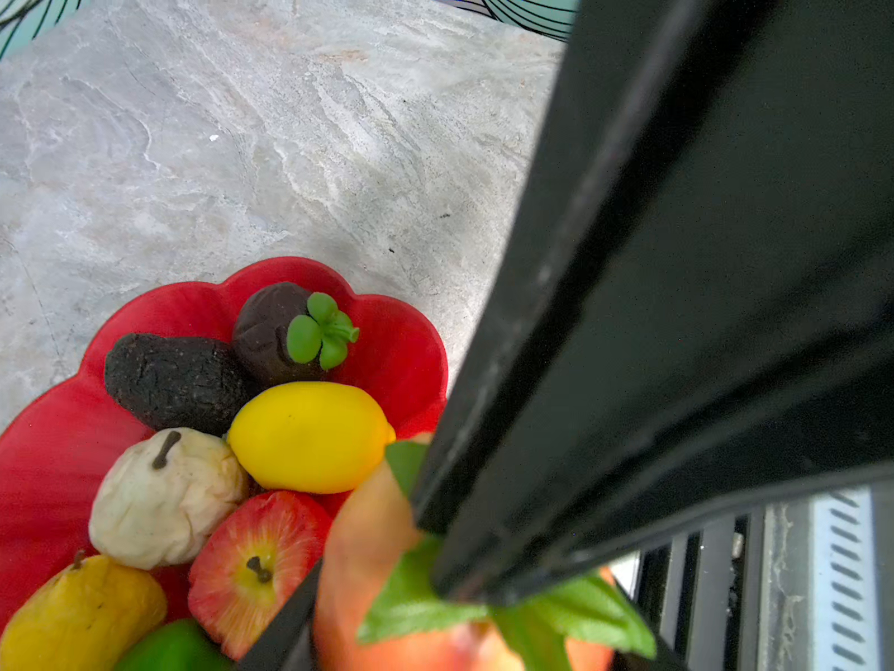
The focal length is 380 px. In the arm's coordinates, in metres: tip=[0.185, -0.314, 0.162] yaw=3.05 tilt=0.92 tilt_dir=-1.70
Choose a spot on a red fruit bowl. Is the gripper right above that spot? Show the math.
Red fruit bowl: at (53, 455)
Where the gripper would land: (442, 545)
Offset right in the image ≈ -0.211 m
Offset up in the image ≈ 0.042 m
Image right, in the arm's axes = (cos(yaw), sin(yaw)) = (cos(3.05), sin(3.05)) = (-0.996, 0.091)
Image up, in the arm's axes = (-sin(yaw), cos(yaw)) = (-0.091, -0.996)
Move = offset right × image right + offset up × image up = -0.211 × (-0.996, 0.091) + 0.042 × (-0.091, -0.996) = (0.206, -0.061) m
Goal = tip + move = (0.185, -0.314) + (0.206, -0.061) = (0.391, -0.375) m
Length of the move = √(0.206² + (-0.061)²) = 0.215 m
Lined up (within 0.02 m)? 0.215 ≥ 0.02, so no
